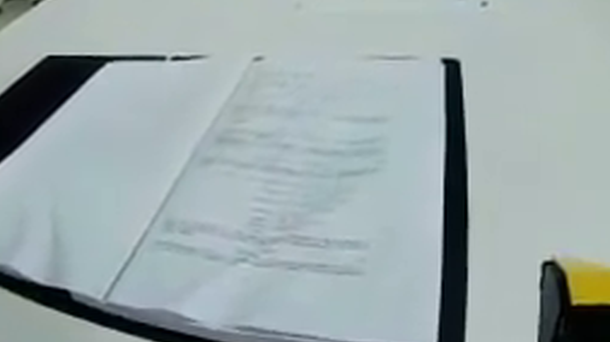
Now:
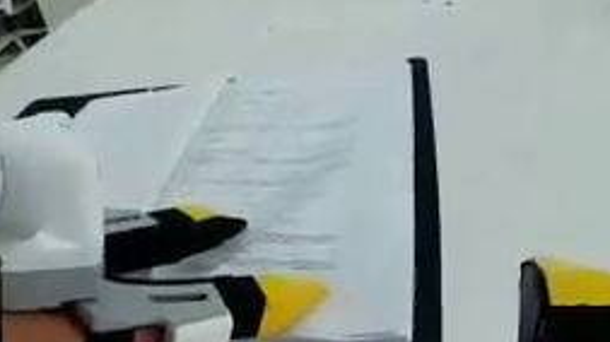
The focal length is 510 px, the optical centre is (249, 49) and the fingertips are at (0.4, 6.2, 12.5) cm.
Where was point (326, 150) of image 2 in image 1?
[355, 146]
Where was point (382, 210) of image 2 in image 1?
[410, 217]
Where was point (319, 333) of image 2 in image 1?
out of view
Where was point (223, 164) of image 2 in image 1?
[247, 147]
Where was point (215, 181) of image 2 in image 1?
[239, 165]
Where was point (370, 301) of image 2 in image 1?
[395, 310]
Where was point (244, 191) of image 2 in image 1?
[269, 178]
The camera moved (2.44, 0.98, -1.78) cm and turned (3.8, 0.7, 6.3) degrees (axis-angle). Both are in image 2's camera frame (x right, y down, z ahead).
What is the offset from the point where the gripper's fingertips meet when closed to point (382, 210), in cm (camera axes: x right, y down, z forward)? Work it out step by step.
In image 1: (410, 217)
Lens distortion: too large to triangulate
Estimated depth ~ 29.6 cm
Right of the camera ~ 8.2 cm
Down from the camera ~ 10.0 cm
Offset = (right, down, depth) - fingertips = (8.2, 10.0, 29.6) - (0.4, 6.2, 12.5) = (7.8, 3.8, 17.1) cm
Would the fingertips close on that exact spot? no
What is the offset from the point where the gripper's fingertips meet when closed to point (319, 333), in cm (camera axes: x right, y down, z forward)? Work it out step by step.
In image 1: out of view, so can't triangulate
Estimated depth ~ 22.6 cm
Right of the camera ~ 3.5 cm
Down from the camera ~ 14.3 cm
Offset = (right, down, depth) - fingertips = (3.5, 14.3, 22.6) - (0.4, 6.2, 12.5) = (3.1, 8.1, 10.1) cm
Would the fingertips close on that exact spot? no
